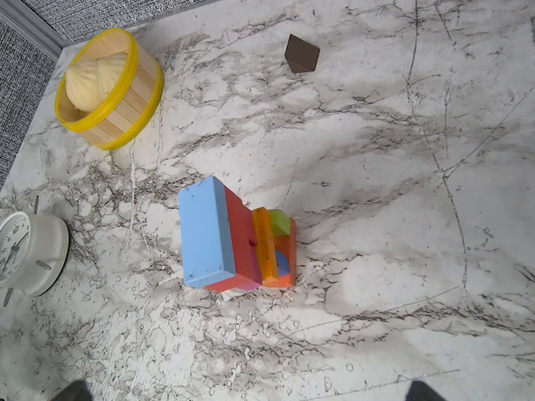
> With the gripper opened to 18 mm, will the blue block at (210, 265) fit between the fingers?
No.
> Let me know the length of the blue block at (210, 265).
62 mm.
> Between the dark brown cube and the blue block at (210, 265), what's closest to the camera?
The blue block.
